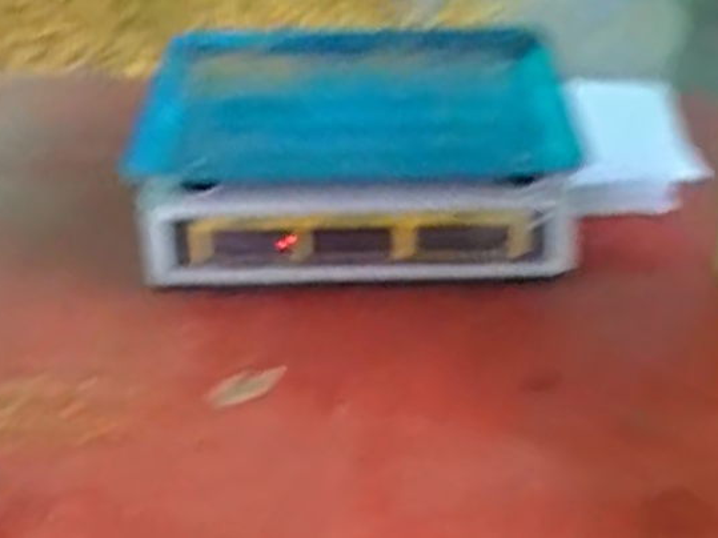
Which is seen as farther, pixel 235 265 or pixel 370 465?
pixel 235 265

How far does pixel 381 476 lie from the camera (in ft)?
1.945

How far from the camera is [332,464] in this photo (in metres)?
0.600

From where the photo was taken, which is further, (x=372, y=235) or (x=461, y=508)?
(x=372, y=235)

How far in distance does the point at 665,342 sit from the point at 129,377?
0.378 meters

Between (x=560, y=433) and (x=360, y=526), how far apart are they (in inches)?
5.94

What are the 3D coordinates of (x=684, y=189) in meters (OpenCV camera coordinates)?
(0.275, -0.067, 0.807)

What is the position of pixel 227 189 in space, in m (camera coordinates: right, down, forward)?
(-0.097, -0.058, 0.710)

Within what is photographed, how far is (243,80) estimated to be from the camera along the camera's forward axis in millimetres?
782

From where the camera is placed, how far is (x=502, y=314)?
709mm

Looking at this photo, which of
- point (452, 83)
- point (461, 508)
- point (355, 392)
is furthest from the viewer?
point (452, 83)

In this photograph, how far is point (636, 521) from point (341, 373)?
21.6cm

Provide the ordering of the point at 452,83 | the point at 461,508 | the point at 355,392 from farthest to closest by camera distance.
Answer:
the point at 452,83, the point at 355,392, the point at 461,508

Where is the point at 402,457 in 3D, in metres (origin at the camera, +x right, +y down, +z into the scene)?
(0.028, 0.119, 0.607)

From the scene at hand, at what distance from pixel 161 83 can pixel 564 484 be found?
0.438m

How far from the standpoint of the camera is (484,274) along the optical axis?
70.9 centimetres

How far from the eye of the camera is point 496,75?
79.7 cm

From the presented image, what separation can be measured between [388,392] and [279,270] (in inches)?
5.15

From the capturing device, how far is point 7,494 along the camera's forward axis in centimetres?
59.5

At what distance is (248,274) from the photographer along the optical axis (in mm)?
712

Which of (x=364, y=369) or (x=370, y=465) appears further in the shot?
(x=364, y=369)

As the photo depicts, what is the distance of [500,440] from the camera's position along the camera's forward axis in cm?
62.0

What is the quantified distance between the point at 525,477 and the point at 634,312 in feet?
0.589
